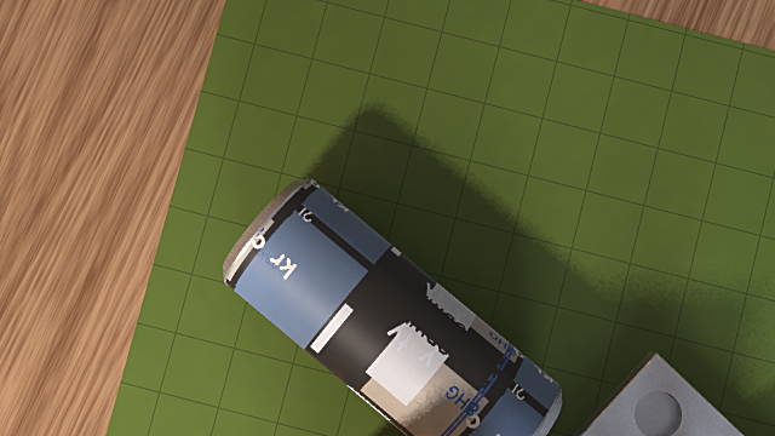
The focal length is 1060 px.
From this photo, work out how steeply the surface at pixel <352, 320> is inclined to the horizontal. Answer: 11 deg
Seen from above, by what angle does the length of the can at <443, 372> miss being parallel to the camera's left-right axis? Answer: 40 deg
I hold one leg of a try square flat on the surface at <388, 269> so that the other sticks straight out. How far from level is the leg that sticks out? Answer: 47 deg
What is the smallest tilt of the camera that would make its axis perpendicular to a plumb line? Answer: 86 deg
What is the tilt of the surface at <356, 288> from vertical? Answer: 80 deg
